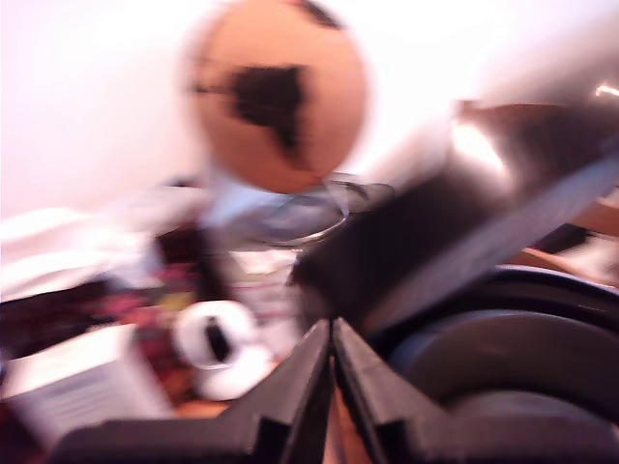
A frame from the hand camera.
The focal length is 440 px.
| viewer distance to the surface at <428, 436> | 5 centimetres. |
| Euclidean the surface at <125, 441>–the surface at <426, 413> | 5 centimetres. |
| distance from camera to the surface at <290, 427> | 8 centimetres. |
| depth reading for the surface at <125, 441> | 6 centimetres. |
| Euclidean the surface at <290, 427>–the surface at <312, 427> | 2 centimetres. |
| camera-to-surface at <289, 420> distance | 8 centimetres. |
